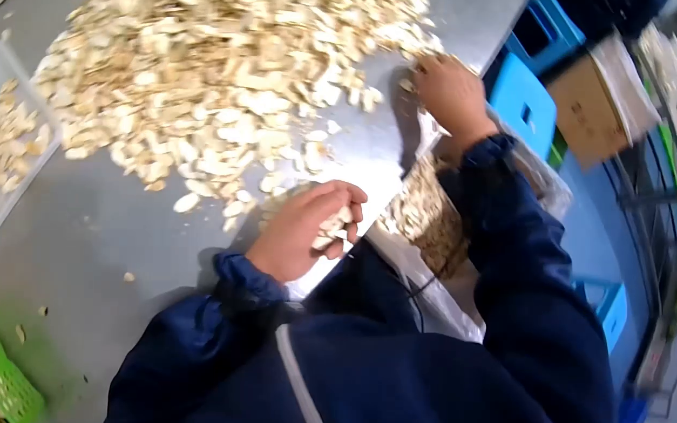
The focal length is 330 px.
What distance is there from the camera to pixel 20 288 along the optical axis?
280 mm

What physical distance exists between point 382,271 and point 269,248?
0.785 ft

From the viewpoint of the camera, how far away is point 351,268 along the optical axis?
1.533ft

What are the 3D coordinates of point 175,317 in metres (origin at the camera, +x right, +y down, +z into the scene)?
(-0.169, 0.118, 0.311)

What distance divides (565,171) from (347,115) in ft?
5.234

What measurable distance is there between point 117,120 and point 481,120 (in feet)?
1.518

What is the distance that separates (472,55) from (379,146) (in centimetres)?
28.0

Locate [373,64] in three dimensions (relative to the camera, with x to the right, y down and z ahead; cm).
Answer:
(5.7, -21.5, 45.9)

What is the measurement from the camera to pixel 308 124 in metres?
0.417

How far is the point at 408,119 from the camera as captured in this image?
475 millimetres

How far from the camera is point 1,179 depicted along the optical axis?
27.1cm

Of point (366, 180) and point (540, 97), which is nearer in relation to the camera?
point (366, 180)

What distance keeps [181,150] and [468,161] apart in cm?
34.9

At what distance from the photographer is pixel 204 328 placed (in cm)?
30.3

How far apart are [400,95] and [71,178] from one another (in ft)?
1.565

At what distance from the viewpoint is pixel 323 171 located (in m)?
0.418

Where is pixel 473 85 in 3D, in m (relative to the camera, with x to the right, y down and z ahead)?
(0.189, -0.163, 0.401)

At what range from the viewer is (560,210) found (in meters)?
0.608

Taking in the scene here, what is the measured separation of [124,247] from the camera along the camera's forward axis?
13.39 inches
